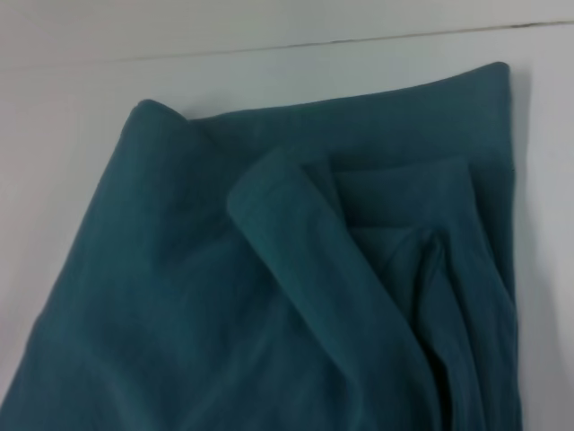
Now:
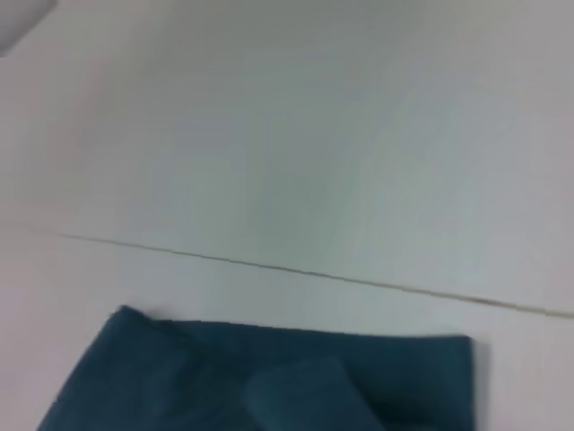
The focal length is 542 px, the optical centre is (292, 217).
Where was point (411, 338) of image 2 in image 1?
[442, 81]
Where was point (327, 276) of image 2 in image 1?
[348, 41]
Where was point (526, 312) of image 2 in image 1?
[570, 28]
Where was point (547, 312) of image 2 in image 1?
out of view
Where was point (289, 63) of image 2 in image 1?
out of view
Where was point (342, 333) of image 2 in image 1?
[368, 93]
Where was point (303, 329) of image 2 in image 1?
[328, 99]
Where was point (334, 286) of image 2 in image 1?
[356, 50]
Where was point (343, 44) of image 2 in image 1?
out of view
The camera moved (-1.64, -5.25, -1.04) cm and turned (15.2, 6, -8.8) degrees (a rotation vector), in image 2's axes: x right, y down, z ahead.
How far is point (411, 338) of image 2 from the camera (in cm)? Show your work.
Same point in image 1: (442, 81)
Lens distortion: small
With the camera's turn undone = (442, 81) rotated by (-15.2, -6, 8.8) degrees = (387, 247)
Disparity in y = 247 - 338 = -91 px
Pixels from centre = 247 - 217 = 30 px
Depth = (focal length · move down - pixels from centre · move ahead) / disparity = (542 · (-5.25) - 30 · (-1.04)) / (-91) = (-2845.5 - (-31.2)) / (-91) = -2814.3 / (-91) = 30.9 cm
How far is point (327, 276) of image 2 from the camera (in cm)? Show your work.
Same point in image 1: (348, 41)
Lens distortion: small
With the camera's turn undone = (348, 41) rotated by (-15.2, -6, 8.8) degrees = (304, 197)
Disparity in y = 197 - 276 = -79 px
Pixels from centre = 197 - 217 = -20 px
Depth = (focal length · move down - pixels from centre · move ahead) / disparity = (542 · (-5.25) - (-20) · (-1.04)) / (-79) = (-2845.5 - 20.8) / (-79) = -2866.3 / (-79) = 36.3 cm
